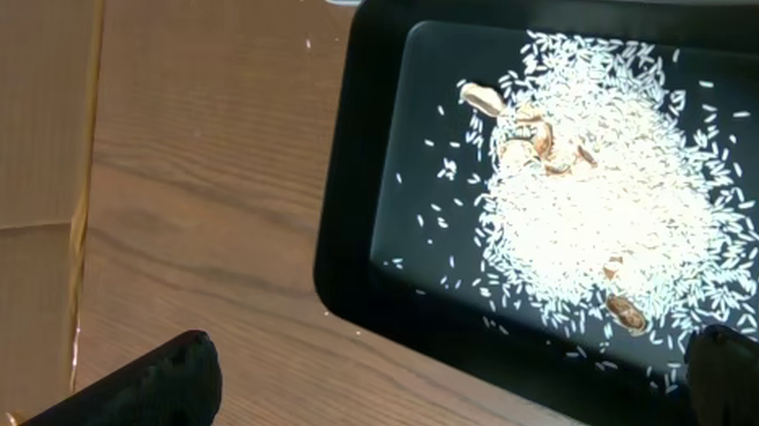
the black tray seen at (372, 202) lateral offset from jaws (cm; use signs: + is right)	-4.7
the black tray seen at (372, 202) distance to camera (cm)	33.0
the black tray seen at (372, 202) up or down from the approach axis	down
